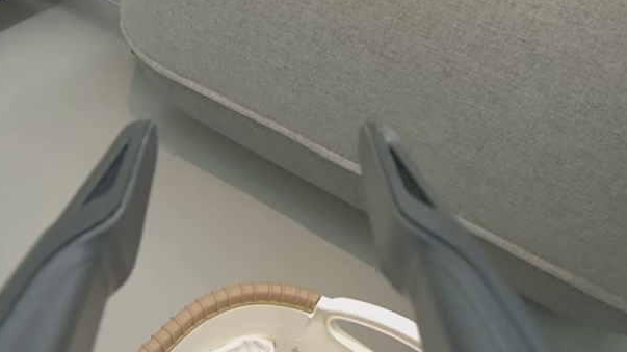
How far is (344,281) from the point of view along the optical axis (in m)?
0.50

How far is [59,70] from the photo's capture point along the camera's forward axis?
60.0 cm

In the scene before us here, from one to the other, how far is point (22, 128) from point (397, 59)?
0.43 m

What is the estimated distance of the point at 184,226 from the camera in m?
0.50

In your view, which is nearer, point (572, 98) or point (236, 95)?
point (572, 98)

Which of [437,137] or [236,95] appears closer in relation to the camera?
[437,137]

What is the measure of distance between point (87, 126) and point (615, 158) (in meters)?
0.50

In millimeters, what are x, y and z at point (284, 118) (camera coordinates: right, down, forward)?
(-24, -48, 422)

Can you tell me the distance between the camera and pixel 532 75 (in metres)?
0.32

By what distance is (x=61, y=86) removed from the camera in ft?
1.91

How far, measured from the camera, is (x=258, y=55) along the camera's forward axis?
392 mm

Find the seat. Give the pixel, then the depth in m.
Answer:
(512,15), 0.305 m

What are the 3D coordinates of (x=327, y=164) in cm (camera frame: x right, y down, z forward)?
(1.1, -1.0, 43.5)

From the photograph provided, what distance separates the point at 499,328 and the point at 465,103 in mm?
284

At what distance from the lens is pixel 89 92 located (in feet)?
1.92

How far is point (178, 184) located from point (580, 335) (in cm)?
42.1

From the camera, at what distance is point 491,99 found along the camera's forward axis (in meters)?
0.34

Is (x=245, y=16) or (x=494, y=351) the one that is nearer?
(x=494, y=351)
